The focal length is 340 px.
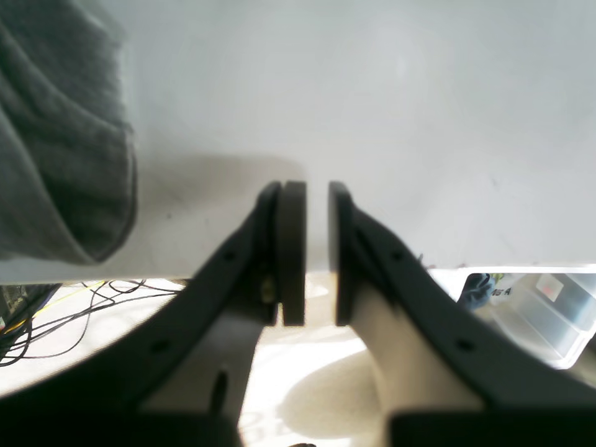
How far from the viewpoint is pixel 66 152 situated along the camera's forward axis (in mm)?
119

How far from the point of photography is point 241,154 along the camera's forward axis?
127mm

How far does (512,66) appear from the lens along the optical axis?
0.410 feet

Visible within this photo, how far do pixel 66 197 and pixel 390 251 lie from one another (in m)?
0.12

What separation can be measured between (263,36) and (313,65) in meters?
0.02

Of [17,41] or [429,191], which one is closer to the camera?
[17,41]

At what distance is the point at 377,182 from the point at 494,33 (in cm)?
6.8

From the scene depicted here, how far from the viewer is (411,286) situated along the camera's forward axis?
2.80 inches

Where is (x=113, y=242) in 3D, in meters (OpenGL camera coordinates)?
(-0.072, -0.007, -0.136)

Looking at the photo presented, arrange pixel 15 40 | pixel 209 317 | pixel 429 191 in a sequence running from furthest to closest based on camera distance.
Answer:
pixel 429 191 > pixel 15 40 > pixel 209 317

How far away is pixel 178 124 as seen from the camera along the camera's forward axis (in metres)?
0.12

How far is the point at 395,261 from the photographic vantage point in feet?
0.26

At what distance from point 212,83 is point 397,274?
0.09 metres

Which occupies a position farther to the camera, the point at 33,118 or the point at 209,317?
the point at 33,118

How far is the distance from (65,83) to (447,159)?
5.44 inches

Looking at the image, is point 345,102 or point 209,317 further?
point 345,102

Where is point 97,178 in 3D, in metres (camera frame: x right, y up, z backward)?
(-0.071, 0.016, -0.125)

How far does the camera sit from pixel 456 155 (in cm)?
13.7

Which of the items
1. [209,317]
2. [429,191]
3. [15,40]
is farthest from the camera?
[429,191]

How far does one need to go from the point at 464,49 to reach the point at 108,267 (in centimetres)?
16.0

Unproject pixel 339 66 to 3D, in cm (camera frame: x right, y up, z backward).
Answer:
(1.5, 5.4, -11.7)

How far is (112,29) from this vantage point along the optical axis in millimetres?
105

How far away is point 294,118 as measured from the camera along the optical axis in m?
0.12
